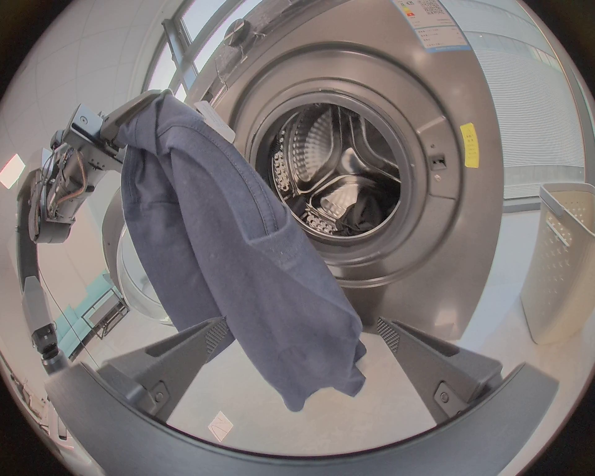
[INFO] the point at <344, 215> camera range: 445mm
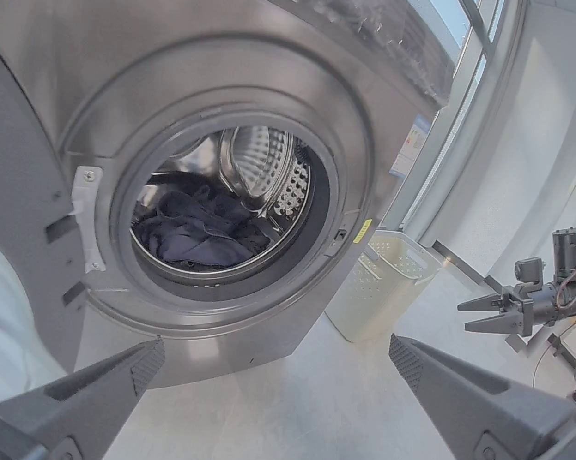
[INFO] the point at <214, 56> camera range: 175mm
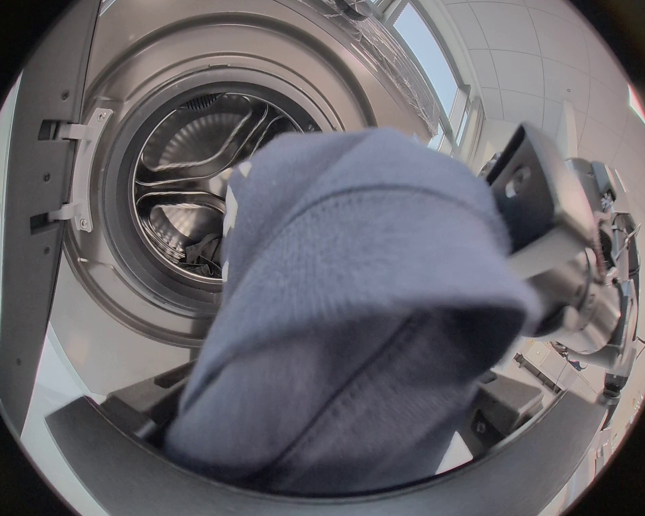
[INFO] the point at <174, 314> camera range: 195mm
